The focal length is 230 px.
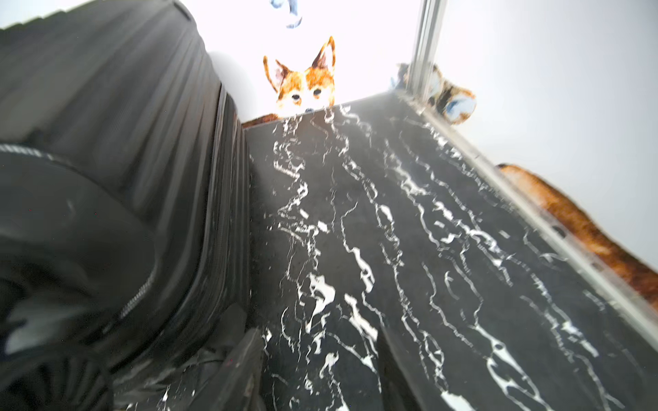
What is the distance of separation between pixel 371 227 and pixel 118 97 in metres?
0.26

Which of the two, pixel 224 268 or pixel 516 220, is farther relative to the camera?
pixel 516 220

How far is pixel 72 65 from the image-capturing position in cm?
12.4

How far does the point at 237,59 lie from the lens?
0.43 metres

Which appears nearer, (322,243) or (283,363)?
(283,363)

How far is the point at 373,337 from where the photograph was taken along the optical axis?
219mm

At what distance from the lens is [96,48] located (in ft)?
0.46

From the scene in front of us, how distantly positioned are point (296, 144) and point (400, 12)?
29.7 cm

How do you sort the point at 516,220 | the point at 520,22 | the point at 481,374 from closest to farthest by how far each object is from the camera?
the point at 481,374, the point at 516,220, the point at 520,22

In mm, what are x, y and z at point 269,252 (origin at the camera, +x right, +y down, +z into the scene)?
(-63, 52, 290)

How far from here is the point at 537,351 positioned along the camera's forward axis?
0.646 ft

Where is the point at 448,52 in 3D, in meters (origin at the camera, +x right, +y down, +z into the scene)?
(0.240, -0.270, 0.427)

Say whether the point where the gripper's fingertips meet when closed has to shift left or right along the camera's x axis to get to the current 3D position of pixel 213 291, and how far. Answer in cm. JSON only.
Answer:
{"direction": "left", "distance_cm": 7.4}

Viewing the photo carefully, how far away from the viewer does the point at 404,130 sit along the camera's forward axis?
16.05 inches

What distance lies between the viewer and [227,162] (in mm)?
246

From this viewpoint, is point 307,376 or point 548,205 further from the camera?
point 548,205

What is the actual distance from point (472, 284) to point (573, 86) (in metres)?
0.25

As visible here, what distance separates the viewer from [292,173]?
0.37 metres

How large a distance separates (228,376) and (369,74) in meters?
0.54

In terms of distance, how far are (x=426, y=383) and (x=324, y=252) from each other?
21.6cm

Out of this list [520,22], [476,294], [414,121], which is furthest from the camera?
[414,121]

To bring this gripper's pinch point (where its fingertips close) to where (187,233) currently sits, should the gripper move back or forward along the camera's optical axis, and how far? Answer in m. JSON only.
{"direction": "forward", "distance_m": 0.054}

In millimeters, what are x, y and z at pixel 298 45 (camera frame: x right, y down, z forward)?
(-40, -284, 429)

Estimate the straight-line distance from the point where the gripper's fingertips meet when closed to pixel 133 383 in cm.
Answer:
12.2

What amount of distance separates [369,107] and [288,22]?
0.20 metres

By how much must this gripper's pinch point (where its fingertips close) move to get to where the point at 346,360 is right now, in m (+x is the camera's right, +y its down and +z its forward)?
(0.024, 0.079, 0.115)

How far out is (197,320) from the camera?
0.15 meters
